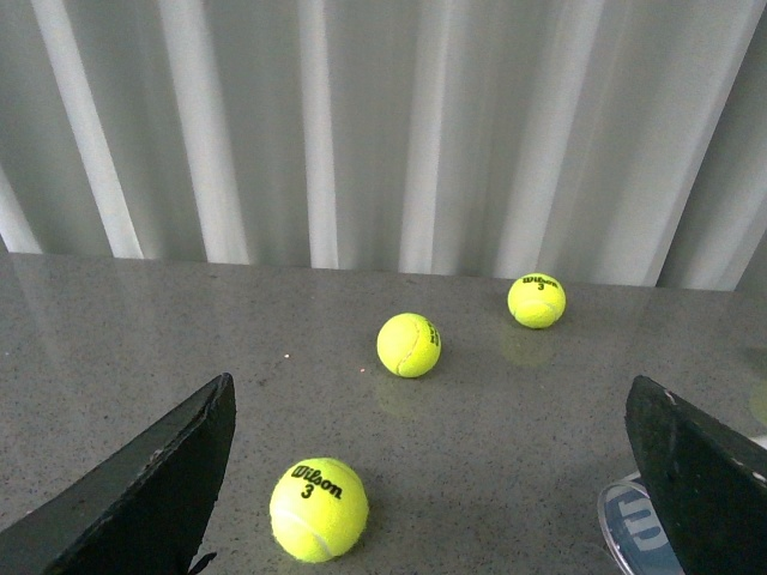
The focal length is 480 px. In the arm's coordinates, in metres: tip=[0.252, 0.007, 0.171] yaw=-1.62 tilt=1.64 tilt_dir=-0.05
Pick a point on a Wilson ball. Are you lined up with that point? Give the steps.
Wilson ball: at (320, 509)
Where the gripper would land if lowered vertically: below the image
Offset right in the image ≈ -0.043 m
Offset up in the image ≈ 0.136 m
Image right, in the arm's axes = (cos(yaw), sin(yaw)) = (cos(-1.62), sin(-1.62)) = (-0.049, -0.999)
Image up, in the arm's axes = (-sin(yaw), cos(yaw)) = (0.999, -0.049)
Move = offset right · image right + offset up · image up = -0.043 · (-0.049, -0.999) + 0.136 · (0.999, -0.049) = (0.138, 0.036) m
Goal = tip + move = (0.252, 0.007) + (0.138, 0.036) = (0.390, 0.043) m
Length of the move = √(0.138² + 0.036²) = 0.143 m
Lined up (within 0.02 m)? 0.143 ≥ 0.02, so no
